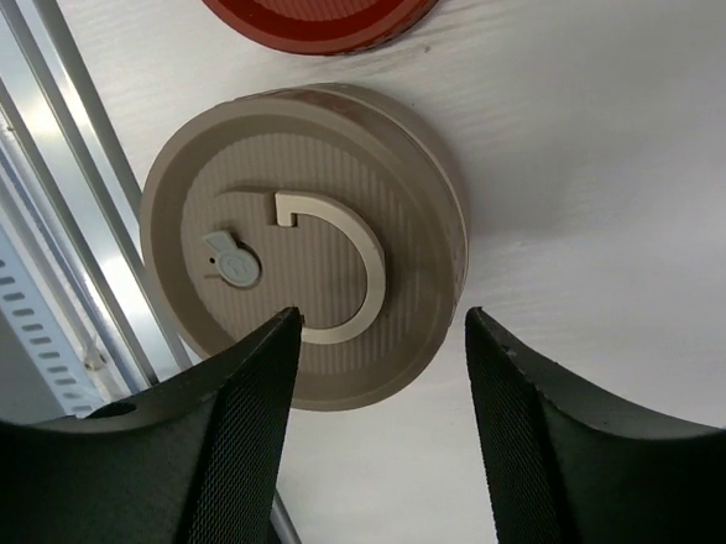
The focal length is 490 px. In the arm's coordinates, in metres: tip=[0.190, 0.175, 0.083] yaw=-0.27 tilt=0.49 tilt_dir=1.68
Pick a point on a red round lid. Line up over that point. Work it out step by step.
Red round lid: pixel (322, 3)
Going straight down, the gripper lands at: (387, 298)
Gap right in the picture ≈ -0.035 m
Gap up in the picture ≈ 0.090 m
Picture right, in the arm's axes = (cos(yaw), sin(yaw)) = (cos(-0.27), sin(-0.27)) = (0.964, -0.267)
Picture up, in the arm's axes = (-sin(yaw), cos(yaw)) = (0.267, 0.964)
Move = gap right * picture right + gap up * picture up = -0.035 * (0.964, -0.267) + 0.090 * (0.267, 0.964) = (-0.010, 0.096) m
Goal = tip + move = (0.190, 0.175) + (-0.010, 0.096) = (0.180, 0.271) m
Length of the move = sqrt((-0.010)^2 + 0.096^2) = 0.097 m
Lined up before the move (within 0.02 m)? 0.097 >= 0.02, so no
